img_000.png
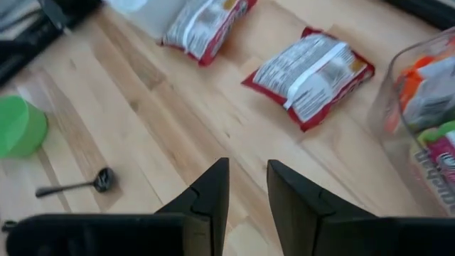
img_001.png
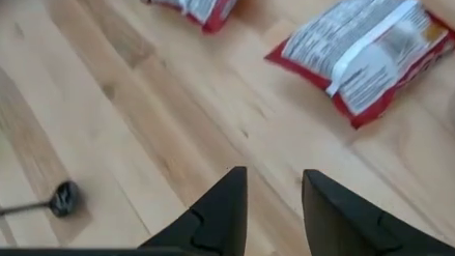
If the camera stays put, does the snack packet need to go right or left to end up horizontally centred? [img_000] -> left
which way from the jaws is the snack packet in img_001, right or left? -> right
